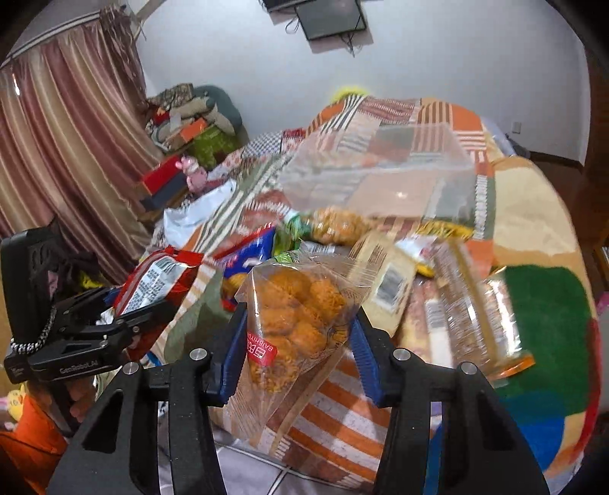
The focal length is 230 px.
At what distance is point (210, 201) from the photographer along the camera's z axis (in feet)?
2.738

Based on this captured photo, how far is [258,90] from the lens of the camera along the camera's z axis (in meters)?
1.447

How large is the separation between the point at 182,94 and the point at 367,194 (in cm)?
202.3

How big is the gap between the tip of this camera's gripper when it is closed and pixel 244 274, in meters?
0.119

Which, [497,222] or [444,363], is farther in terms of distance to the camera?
[497,222]

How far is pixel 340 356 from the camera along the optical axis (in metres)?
0.176

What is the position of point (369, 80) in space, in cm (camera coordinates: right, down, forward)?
(47.1, -113.4, 118.6)

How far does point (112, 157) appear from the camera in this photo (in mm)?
1254

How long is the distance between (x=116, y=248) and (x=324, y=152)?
1725 mm

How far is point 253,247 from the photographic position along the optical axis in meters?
0.252

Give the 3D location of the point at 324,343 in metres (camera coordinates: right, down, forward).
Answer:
(0.013, 0.043, 0.106)

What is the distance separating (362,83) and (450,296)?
1609 mm

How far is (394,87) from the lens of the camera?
1.167 metres

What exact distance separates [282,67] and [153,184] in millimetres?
1163

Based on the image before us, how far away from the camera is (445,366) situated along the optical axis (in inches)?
4.95

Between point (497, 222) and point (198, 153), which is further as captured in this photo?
point (198, 153)

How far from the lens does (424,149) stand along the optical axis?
1.052 ft

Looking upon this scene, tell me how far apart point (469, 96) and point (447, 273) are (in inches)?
66.38

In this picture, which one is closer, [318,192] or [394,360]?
[394,360]

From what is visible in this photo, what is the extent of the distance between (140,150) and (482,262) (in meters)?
2.069

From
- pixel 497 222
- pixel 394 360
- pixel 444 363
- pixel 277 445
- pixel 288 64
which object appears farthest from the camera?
pixel 288 64

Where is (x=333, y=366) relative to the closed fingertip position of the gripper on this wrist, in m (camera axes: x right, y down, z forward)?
(0.027, 0.055, 0.043)

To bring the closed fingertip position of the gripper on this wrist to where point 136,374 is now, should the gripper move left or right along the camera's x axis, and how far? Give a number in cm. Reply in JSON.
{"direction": "left", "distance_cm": 5.8}

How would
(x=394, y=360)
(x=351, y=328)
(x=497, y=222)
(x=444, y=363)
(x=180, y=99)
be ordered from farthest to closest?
(x=180, y=99)
(x=497, y=222)
(x=444, y=363)
(x=351, y=328)
(x=394, y=360)

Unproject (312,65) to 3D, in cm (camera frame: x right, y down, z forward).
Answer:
(10.1, -126.1, 121.0)

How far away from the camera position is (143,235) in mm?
1544

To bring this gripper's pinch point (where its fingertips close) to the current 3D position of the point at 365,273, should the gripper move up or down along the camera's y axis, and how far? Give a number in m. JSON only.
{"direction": "up", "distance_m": 0.022}
